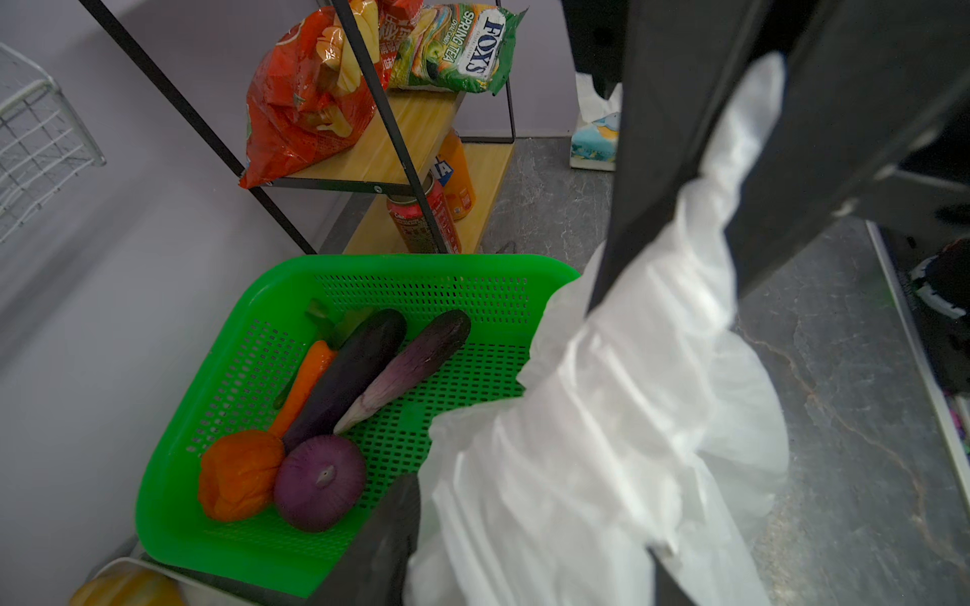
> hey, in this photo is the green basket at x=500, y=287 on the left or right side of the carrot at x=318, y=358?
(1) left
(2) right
2
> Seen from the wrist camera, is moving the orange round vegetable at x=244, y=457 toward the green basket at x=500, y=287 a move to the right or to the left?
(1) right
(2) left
1
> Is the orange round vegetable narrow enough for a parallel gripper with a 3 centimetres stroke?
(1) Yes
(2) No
2
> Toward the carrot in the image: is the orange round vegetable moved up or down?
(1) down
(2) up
2
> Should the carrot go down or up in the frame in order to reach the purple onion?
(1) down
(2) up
1
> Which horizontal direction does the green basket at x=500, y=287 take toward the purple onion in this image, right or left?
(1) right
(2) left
2
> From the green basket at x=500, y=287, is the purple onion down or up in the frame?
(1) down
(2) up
1
